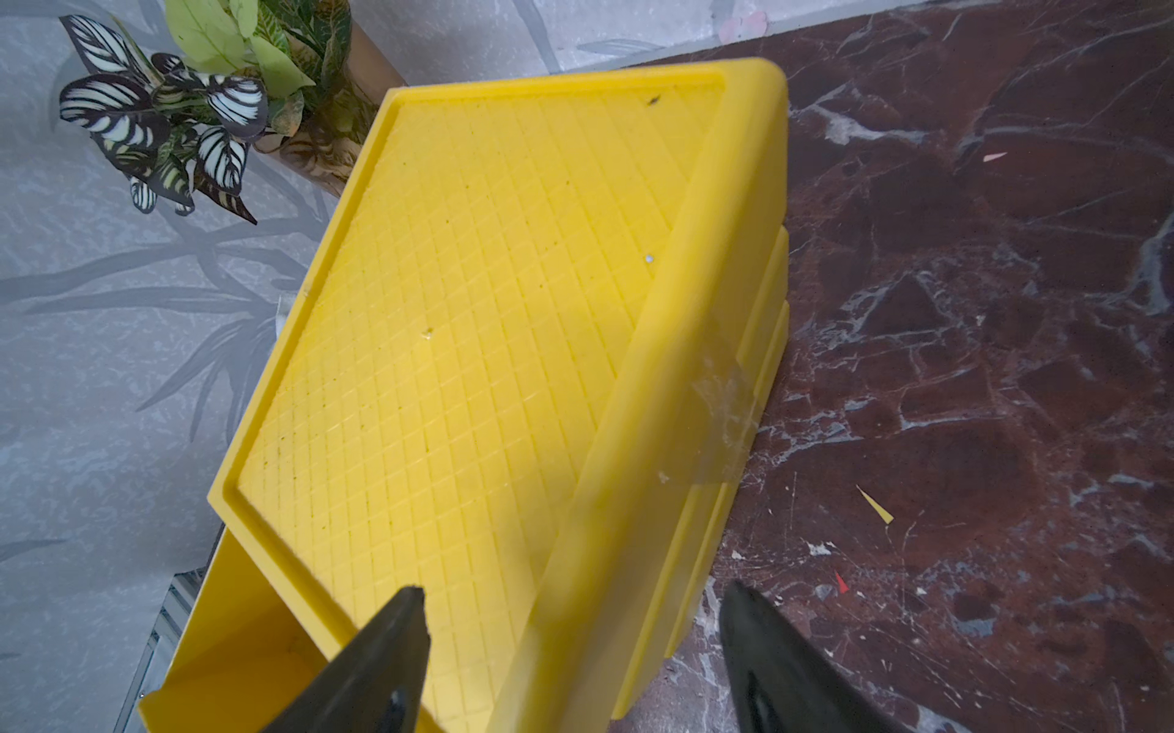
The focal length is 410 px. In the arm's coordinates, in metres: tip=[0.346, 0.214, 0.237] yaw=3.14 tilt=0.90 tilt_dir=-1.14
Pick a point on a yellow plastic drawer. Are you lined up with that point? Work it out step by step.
Yellow plastic drawer: at (495, 436)
Spot straight below the gripper: (589, 599)
Error right in the image ≈ -0.032 m
Error up in the image ≈ 0.039 m
Image right, in the arm's axes = (cos(yaw), sin(yaw)) = (cos(3.14), sin(3.14)) = (-1.000, 0.002)
Image up, in the arm's axes = (-sin(yaw), cos(yaw)) = (-0.002, -1.000)
Move = error right * image right + error up * image up = -0.032 * (-1.000, 0.002) + 0.039 * (-0.002, -1.000) = (0.032, -0.039) m
Goal = tip + move = (0.346, 0.214) + (0.032, -0.039) = (0.378, 0.175) m
Distance to move = sqrt(0.032^2 + (-0.039)^2) = 0.050 m
Lined up (within 0.02 m)? 0.050 >= 0.02, so no
